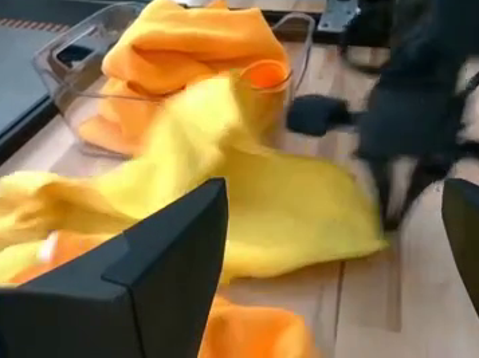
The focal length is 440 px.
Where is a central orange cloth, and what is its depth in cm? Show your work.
Position in the image: (181, 44)
Opposite edges: (104, 94), (266, 22)
Apparent size = √((266 − 104)² + (94 − 22)²) = 177 px
Actual size ≈ 17.1 cm
Distance from the camera = focal length × actual size ÷ apparent size = 440 × 17.1 ÷ 177 = 42.5 cm
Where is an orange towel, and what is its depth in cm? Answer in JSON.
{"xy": [250, 331], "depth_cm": 26.0}
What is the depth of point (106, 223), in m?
0.34
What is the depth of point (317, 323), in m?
0.30
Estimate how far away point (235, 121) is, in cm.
32.6
